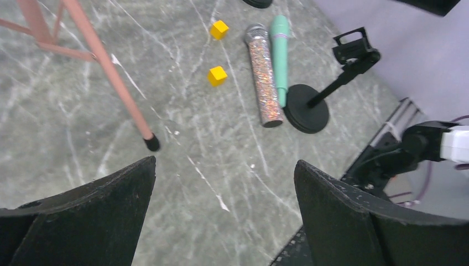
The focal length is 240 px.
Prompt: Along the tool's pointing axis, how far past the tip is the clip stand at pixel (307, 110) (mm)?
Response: Close to 278 millimeters.

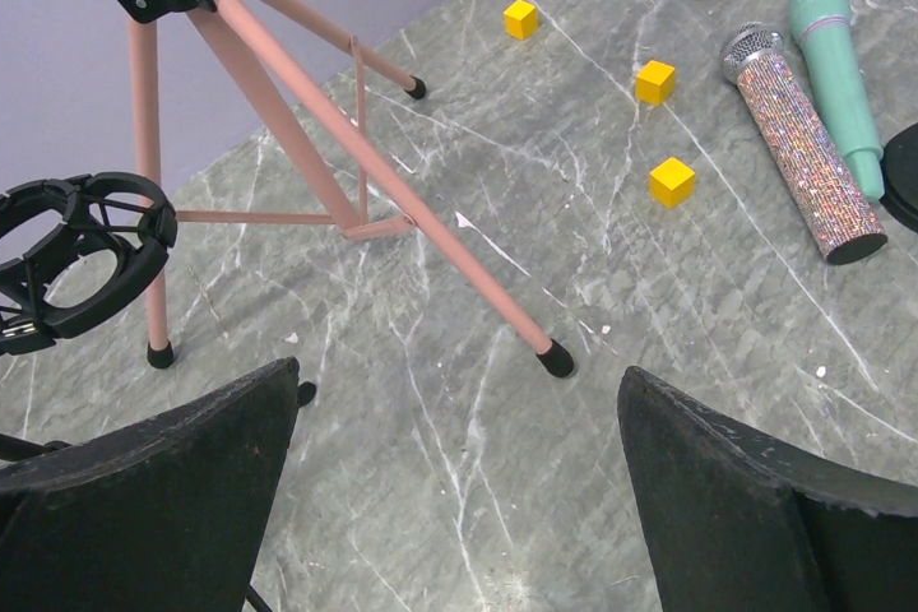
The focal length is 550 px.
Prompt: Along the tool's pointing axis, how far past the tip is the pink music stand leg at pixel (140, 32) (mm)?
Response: Close to 210 millimeters.

